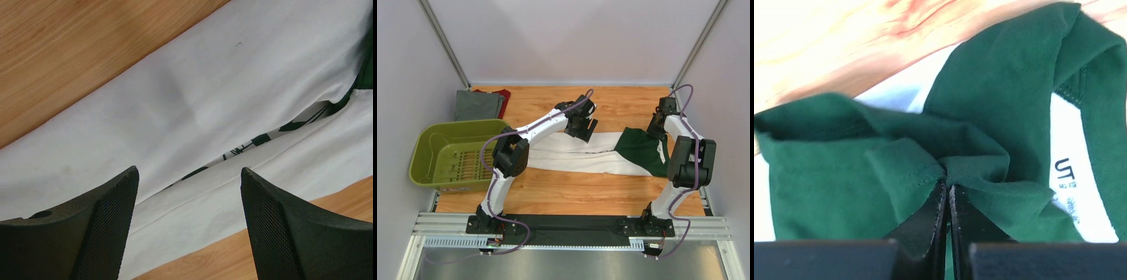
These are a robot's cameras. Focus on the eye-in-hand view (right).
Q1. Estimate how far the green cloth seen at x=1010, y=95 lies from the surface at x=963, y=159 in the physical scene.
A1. The actual distance between the surface at x=963, y=159 and the green cloth seen at x=1010, y=95 is close to 41mm.

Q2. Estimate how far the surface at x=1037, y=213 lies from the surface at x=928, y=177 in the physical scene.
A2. The actual distance between the surface at x=928, y=177 and the surface at x=1037, y=213 is close to 78mm.

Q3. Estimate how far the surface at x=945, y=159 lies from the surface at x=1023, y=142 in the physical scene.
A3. The actual distance between the surface at x=1023, y=142 and the surface at x=945, y=159 is close to 45mm.

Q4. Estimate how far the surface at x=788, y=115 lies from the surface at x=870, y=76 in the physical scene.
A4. The actual distance between the surface at x=870, y=76 and the surface at x=788, y=115 is close to 53mm.

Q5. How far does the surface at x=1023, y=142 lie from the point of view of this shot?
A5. The estimated depth of the surface at x=1023, y=142 from the camera is 166mm.

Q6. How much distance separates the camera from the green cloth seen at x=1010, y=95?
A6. The green cloth seen at x=1010, y=95 sits 157mm from the camera.

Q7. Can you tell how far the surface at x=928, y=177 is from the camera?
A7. From where the picture was taken, the surface at x=928, y=177 is about 147mm away.

